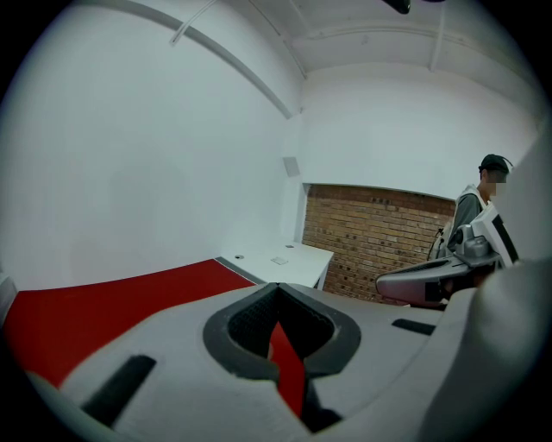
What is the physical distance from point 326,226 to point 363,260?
0.563 meters

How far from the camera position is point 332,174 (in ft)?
4.099

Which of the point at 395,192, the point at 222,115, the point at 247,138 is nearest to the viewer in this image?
the point at 222,115

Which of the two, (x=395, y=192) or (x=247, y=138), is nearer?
(x=247, y=138)

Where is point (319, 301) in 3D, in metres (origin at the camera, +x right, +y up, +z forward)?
(0.026, -0.049, 0.070)

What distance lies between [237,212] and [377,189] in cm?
138.7

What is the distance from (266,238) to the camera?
1.284m

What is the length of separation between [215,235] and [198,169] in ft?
1.350

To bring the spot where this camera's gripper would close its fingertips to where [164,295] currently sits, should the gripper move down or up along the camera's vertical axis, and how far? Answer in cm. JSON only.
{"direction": "down", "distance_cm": 25.0}

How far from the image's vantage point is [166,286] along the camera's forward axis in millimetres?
438

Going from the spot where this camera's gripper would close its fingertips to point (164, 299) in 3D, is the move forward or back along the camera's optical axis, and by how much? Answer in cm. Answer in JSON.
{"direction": "forward", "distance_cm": 25.5}

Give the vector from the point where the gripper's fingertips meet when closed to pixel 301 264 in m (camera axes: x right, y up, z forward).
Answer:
(0.170, -0.259, 0.775)

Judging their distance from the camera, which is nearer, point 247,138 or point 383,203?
point 247,138

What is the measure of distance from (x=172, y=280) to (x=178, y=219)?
0.308 meters

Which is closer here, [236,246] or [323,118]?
[236,246]

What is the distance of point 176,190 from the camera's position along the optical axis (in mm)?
554

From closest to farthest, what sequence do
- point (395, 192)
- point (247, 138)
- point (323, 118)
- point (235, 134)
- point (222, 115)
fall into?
point (222, 115)
point (235, 134)
point (247, 138)
point (395, 192)
point (323, 118)

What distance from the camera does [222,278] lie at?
0.606 m

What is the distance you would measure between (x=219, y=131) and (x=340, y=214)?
1.364m

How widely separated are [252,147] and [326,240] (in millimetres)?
1241

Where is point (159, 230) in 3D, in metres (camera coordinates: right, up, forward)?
(-0.569, -0.051, 0.507)

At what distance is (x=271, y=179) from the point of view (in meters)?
1.197

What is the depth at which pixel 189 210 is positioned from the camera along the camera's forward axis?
2.069 ft

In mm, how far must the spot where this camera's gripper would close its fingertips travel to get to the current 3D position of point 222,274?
655

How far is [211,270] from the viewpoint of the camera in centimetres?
65.4

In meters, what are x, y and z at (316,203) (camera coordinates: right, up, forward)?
(0.489, 0.207, 1.516)

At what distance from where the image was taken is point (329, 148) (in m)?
1.242
